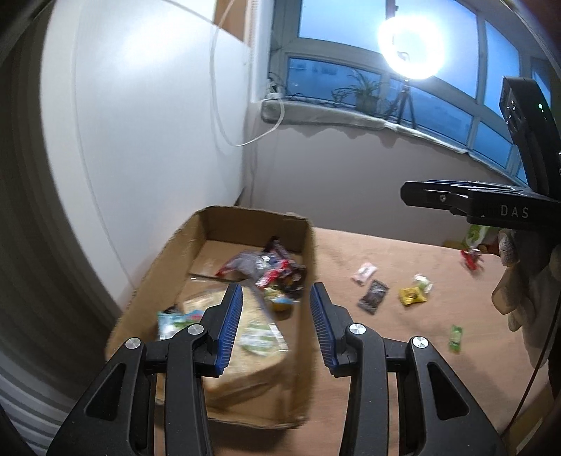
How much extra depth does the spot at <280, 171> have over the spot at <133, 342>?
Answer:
0.698 meters
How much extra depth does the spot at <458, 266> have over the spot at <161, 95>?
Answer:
0.111 meters
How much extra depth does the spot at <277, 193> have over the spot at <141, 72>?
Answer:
0.656 meters
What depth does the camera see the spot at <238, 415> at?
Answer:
0.142 meters
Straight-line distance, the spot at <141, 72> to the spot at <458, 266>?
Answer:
0.616 meters
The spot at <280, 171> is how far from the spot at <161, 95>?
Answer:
0.572 meters
